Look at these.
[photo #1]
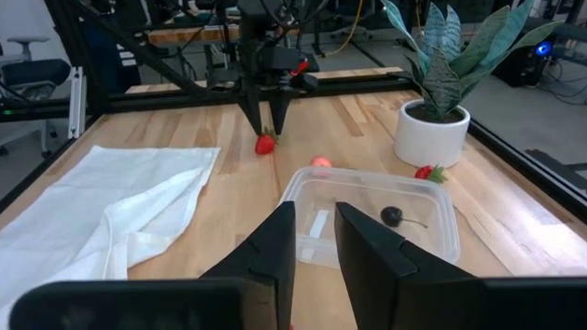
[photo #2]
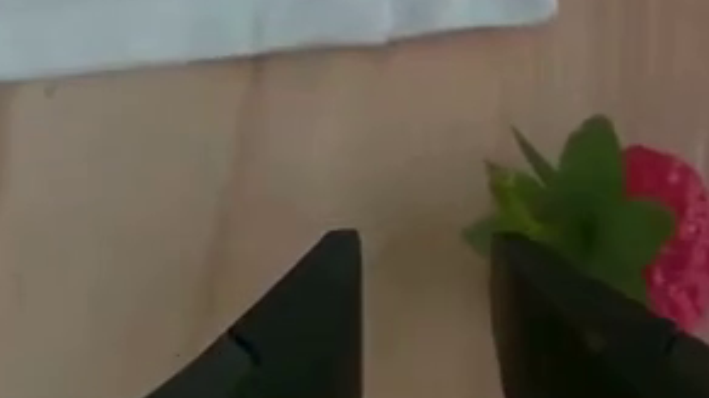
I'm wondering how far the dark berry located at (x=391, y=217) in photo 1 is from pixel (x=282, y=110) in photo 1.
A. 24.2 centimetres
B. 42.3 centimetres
A. 24.2 centimetres
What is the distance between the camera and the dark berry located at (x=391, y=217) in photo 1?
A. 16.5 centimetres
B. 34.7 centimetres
B. 34.7 centimetres
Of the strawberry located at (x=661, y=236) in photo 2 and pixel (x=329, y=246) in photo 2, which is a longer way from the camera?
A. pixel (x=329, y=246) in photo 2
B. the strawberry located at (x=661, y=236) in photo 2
B. the strawberry located at (x=661, y=236) in photo 2
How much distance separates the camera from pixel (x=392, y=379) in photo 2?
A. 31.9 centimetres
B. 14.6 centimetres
B. 14.6 centimetres
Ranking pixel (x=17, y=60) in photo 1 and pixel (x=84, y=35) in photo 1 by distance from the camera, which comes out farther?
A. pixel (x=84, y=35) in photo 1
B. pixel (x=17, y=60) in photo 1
B. pixel (x=17, y=60) in photo 1
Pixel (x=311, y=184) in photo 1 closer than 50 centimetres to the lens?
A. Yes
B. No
A. Yes
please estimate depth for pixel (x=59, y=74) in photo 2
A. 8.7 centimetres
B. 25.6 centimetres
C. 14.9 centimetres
C. 14.9 centimetres
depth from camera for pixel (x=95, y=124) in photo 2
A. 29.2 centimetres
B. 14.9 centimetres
B. 14.9 centimetres
